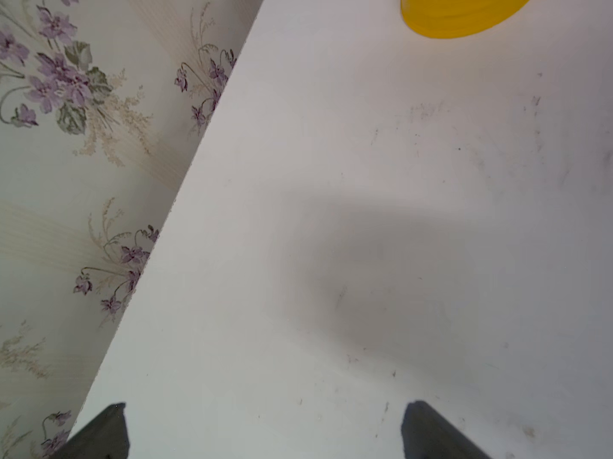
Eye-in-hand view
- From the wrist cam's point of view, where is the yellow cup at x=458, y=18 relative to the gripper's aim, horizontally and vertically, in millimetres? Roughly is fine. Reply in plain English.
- Needs 133mm right and 135mm up to point at the yellow cup at x=458, y=18.
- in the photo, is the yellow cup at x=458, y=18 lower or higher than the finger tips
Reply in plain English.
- In the photo, the yellow cup at x=458, y=18 appears higher than the finger tips.
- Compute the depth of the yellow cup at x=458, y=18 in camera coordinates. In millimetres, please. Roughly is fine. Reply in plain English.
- It's 202mm away.
